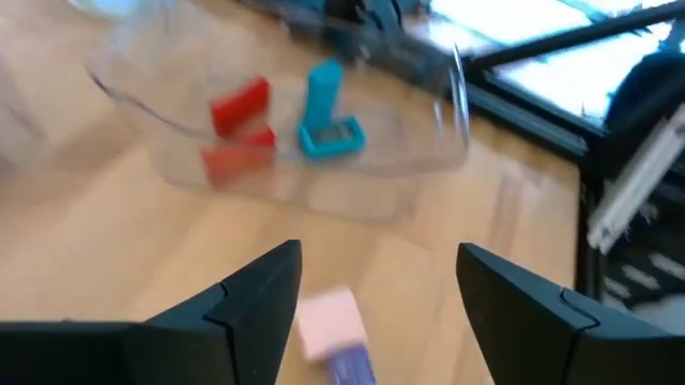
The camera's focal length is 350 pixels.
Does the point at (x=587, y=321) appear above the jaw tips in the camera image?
No
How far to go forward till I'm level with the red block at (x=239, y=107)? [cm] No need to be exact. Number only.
24
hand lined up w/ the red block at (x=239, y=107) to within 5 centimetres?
No
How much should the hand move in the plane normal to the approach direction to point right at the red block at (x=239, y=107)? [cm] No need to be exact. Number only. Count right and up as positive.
-11, 2
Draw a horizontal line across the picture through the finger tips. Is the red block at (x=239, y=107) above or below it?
Above
